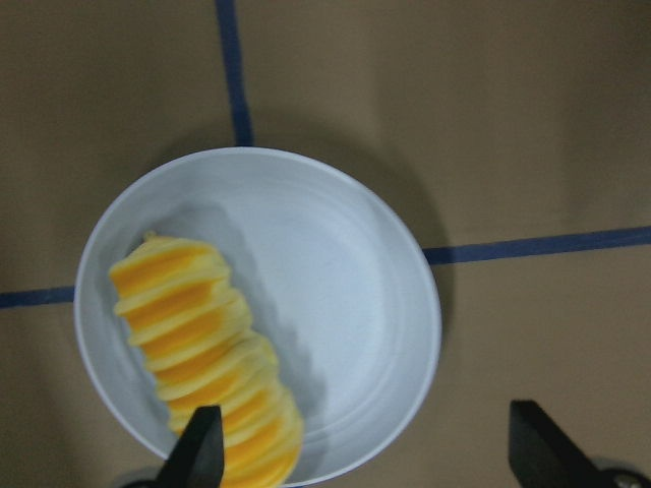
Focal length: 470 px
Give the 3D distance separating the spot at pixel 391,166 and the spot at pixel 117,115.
approximately 15 cm
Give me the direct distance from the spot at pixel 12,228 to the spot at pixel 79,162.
approximately 6 cm
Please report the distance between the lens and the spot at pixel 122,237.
approximately 26 cm
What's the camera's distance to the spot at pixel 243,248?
approximately 27 cm
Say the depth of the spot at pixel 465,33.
approximately 23 cm
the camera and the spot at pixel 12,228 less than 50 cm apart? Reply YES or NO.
YES
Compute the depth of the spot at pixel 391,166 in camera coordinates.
approximately 25 cm
